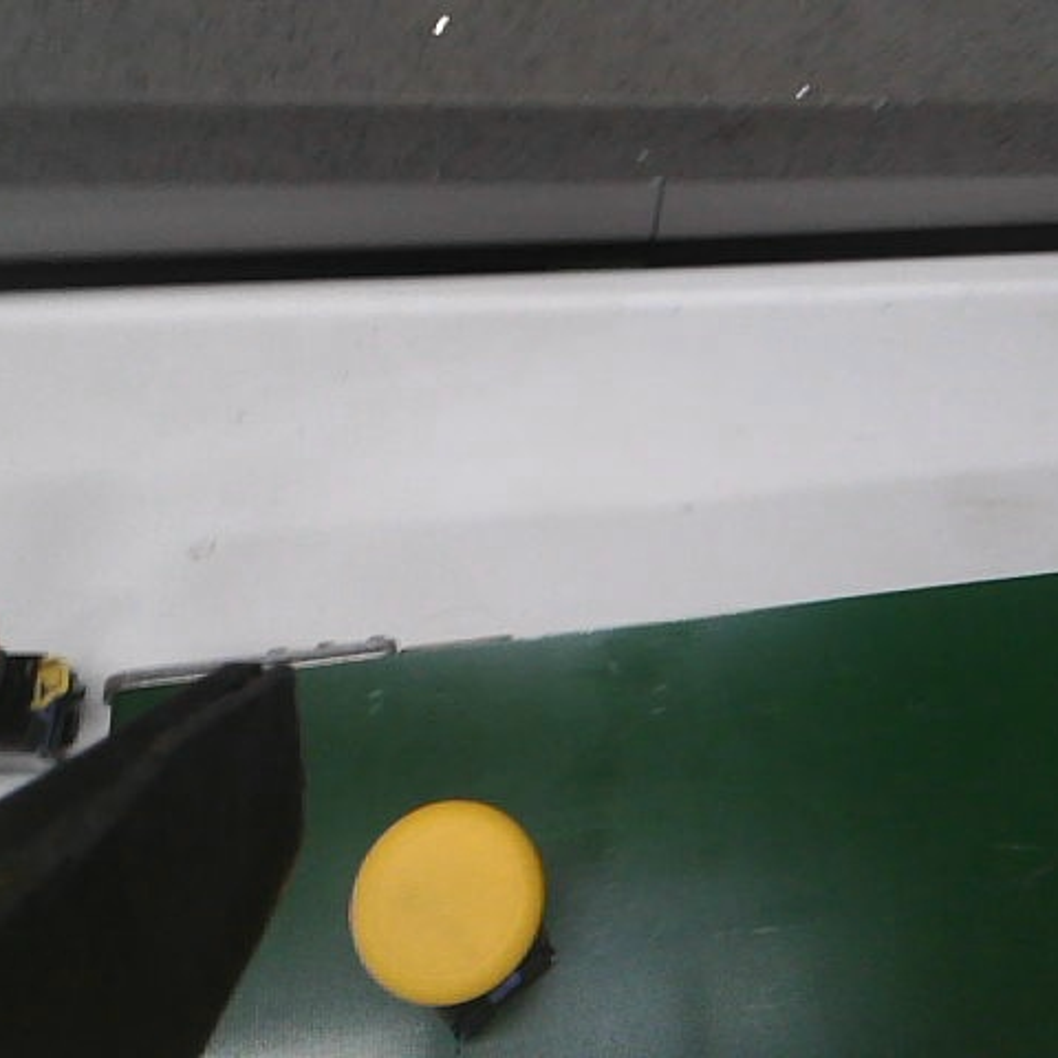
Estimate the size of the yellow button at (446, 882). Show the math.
Actual size: about 3.9 cm
Edges: (446, 801), (446, 1003)
Size in the image = 1003 - 801 = 202 px
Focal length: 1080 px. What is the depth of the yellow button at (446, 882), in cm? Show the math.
Distance = focal length * actual size / size in the image = 1080 * 3.9 / 202 = 20.9 cm
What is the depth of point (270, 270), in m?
0.457
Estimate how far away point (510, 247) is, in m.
0.471
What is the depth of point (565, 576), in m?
0.400
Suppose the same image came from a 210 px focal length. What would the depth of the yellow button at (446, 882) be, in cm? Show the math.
Distance = focal length * actual size / size in the image = 210 * 3.9 / 202 = 4.1 cm
